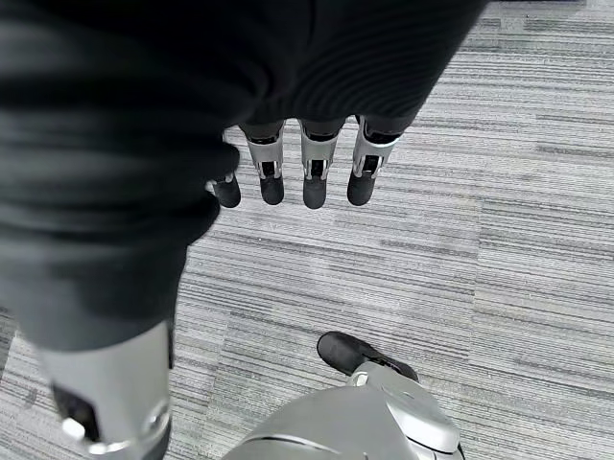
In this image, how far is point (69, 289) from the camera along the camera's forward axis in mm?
49

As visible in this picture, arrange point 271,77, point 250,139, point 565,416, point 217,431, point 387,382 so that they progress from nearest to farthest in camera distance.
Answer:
1. point 271,77
2. point 250,139
3. point 387,382
4. point 565,416
5. point 217,431

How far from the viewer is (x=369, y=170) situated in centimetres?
15.9

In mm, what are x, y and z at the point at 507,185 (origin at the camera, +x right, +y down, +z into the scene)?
(405, -113, 574)

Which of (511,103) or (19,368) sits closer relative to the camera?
(511,103)

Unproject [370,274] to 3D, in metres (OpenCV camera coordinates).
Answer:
(0.152, 0.057, 0.588)

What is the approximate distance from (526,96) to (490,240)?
0.310 m

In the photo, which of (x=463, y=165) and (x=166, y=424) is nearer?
(x=166, y=424)

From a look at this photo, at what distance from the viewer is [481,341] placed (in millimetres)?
531

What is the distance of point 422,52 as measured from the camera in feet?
0.234

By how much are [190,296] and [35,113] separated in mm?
654

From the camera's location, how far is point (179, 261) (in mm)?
65

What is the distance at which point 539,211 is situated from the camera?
21.88 inches

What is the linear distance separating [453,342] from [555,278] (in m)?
0.210

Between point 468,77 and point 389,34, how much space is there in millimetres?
730

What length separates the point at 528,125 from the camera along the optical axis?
0.594 meters

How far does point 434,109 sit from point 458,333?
1.462ft

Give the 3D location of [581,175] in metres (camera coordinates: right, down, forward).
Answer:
(0.539, -0.129, 0.562)

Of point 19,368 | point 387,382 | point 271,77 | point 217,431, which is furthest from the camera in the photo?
point 19,368

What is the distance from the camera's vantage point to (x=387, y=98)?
0.285ft

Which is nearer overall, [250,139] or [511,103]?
[250,139]

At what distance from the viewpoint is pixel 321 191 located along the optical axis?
20.2 centimetres

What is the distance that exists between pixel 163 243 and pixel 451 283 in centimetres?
59.6
